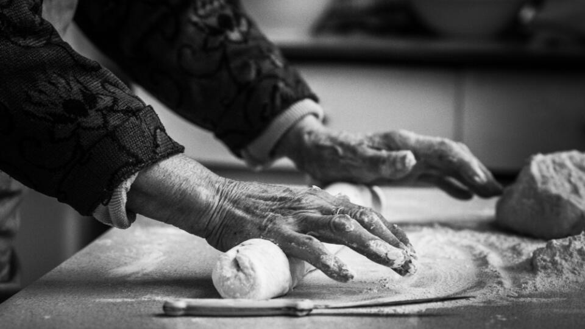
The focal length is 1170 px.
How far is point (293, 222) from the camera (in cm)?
81.8
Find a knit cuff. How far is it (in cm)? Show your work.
Pixel: (276, 131)
Opposite edges: (246, 163), (313, 100)
Apparent size = √((313 − 246)² + (163 − 100)²) = 92 px
Physical size ≈ 8.5 cm
Distance from the camera = focal length × physical size / apparent size = 1170 × 8.5 / 92 = 108.1 cm
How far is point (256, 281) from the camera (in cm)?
77.0
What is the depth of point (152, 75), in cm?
108.8
